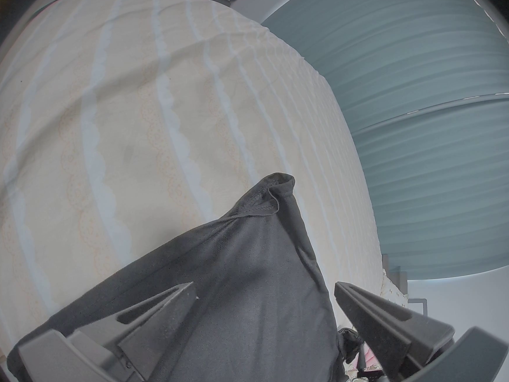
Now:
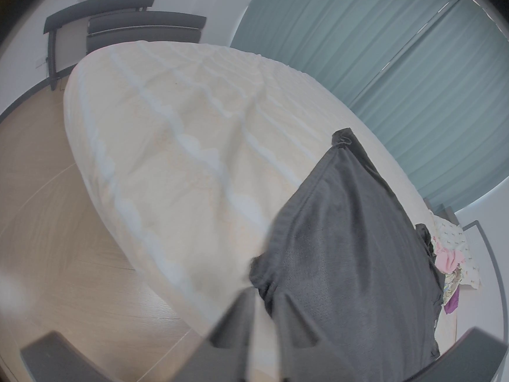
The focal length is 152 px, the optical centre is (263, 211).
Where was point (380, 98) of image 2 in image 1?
[390, 140]
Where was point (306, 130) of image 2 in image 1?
[176, 167]
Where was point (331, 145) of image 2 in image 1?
[226, 207]
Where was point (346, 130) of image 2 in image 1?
[282, 184]
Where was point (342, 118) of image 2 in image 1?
[326, 145]
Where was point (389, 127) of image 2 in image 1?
[383, 173]
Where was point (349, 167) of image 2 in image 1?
[218, 276]
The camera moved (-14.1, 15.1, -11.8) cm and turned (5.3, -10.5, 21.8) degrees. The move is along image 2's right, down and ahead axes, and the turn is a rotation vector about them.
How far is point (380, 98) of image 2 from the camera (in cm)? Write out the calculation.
In image 1: (390, 140)
Lens distortion: too large to triangulate
Depth by eye ≈ 95.8 cm
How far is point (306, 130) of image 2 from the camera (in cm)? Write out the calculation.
In image 1: (176, 167)
Lens distortion: too large to triangulate
Depth by eye ≈ 25.5 cm
